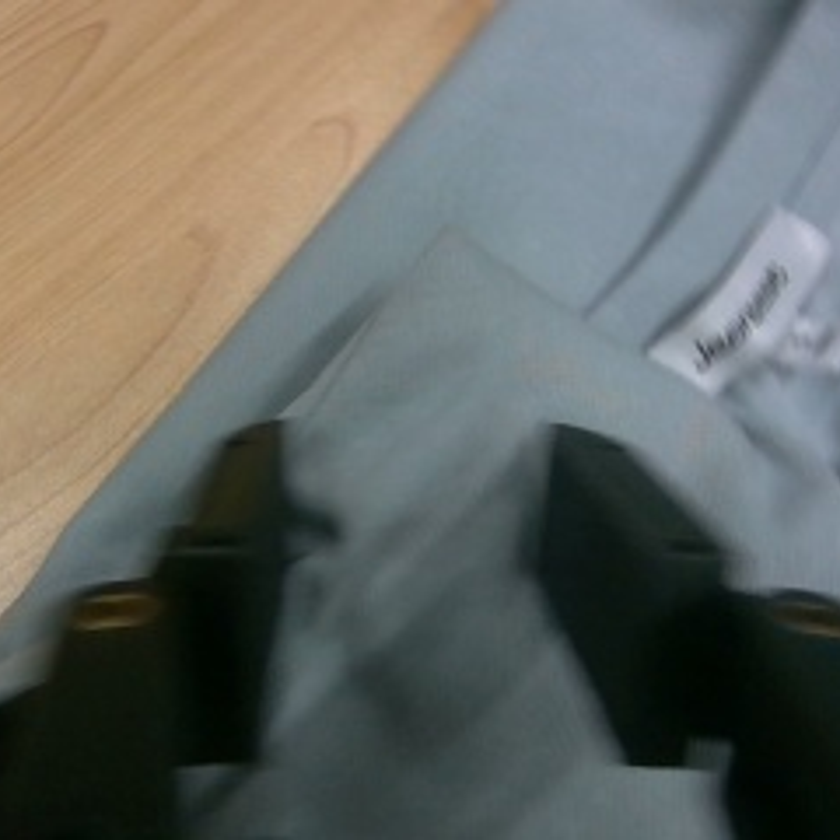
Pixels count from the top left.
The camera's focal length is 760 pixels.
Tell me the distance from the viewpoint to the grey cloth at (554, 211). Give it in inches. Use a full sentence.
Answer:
From the viewpoint of this photo, the grey cloth at (554, 211) is 5.9 in away.
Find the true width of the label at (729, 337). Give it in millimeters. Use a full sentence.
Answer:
The breadth of the label at (729, 337) is about 16 mm.
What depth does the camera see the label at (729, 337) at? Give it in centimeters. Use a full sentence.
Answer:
The label at (729, 337) appears at a camera distance of 13.8 cm.
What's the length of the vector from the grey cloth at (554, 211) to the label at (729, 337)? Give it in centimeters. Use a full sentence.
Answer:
The estimated distance from the label at (729, 337) to the grey cloth at (554, 211) is 4.1 cm.
